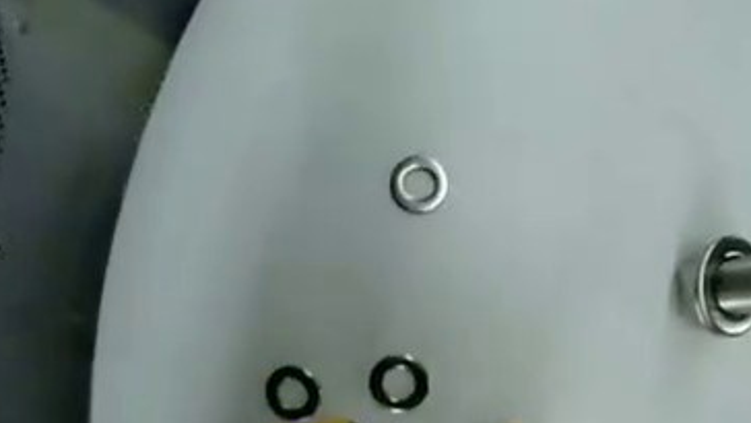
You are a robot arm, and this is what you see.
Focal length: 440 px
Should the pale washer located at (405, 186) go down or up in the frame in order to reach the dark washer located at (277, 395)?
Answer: Down.
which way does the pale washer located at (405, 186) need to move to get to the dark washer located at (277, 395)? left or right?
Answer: Left.
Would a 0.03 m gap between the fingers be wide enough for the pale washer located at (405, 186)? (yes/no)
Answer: Yes.
